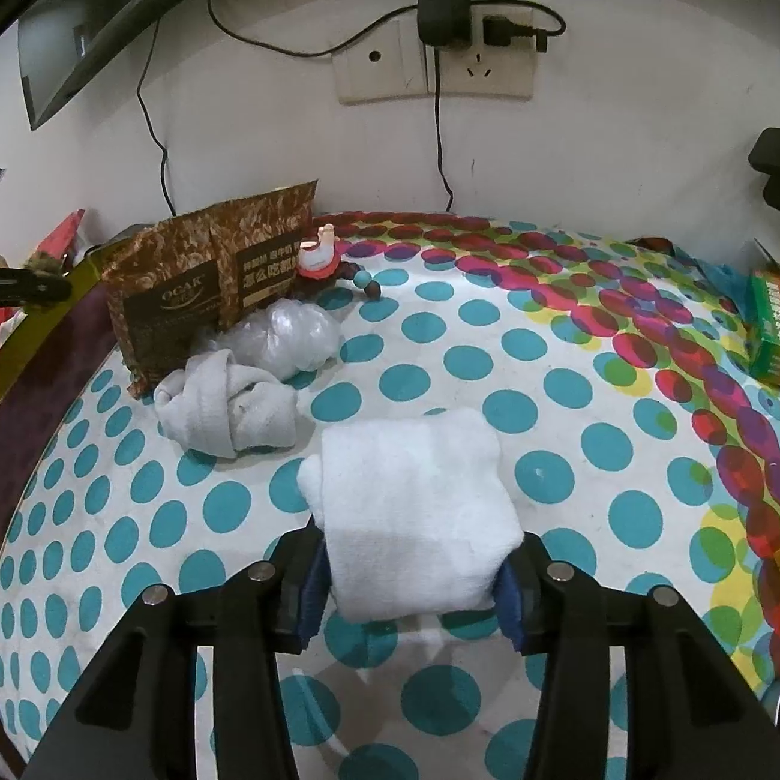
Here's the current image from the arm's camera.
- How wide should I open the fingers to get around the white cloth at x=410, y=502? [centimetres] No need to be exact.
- 5 centimetres.
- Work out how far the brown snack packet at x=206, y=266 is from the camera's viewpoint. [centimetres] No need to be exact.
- 14 centimetres.
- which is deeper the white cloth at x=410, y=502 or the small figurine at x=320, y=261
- The small figurine.
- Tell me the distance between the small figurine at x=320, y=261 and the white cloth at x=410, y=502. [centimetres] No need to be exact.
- 16 centimetres.
